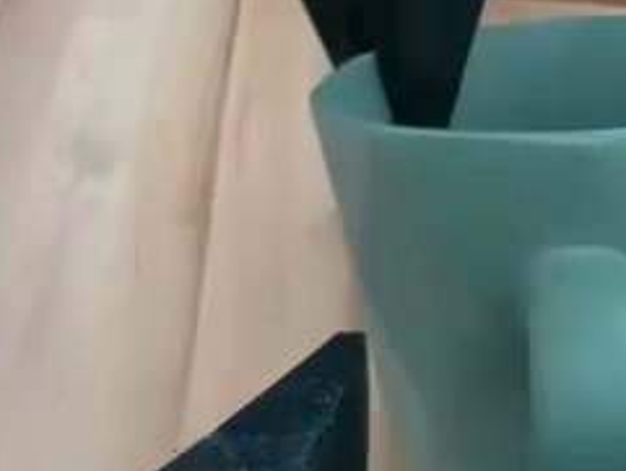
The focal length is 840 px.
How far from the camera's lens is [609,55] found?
159 millimetres

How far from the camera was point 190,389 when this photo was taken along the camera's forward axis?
389mm

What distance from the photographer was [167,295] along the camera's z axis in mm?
414

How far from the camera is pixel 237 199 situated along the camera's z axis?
445mm

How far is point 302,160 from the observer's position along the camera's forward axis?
461 millimetres

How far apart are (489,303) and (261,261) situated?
1.069ft

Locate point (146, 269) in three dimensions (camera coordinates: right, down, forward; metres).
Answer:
(-0.078, 0.016, 0.421)

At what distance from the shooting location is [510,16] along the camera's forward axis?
284 millimetres

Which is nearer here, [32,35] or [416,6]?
[416,6]

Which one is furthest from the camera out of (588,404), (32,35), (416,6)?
(32,35)

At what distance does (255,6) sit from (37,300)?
0.225 metres

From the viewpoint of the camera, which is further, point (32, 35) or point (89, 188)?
point (32, 35)

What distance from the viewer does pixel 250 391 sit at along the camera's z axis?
1.275ft

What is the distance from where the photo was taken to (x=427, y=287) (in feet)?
0.355

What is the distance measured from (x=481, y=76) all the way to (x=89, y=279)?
29.0cm

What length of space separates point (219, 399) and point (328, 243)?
0.097m

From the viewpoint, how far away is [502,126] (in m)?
0.167

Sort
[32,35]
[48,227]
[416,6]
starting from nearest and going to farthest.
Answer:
[416,6] → [48,227] → [32,35]

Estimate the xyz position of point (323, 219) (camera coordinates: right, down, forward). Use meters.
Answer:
(0.007, -0.008, 0.440)

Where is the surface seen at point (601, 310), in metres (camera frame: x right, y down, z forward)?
(0.031, 0.008, 0.088)

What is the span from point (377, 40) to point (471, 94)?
0.075 feet

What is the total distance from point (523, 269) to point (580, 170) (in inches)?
0.57

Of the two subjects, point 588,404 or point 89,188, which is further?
point 89,188
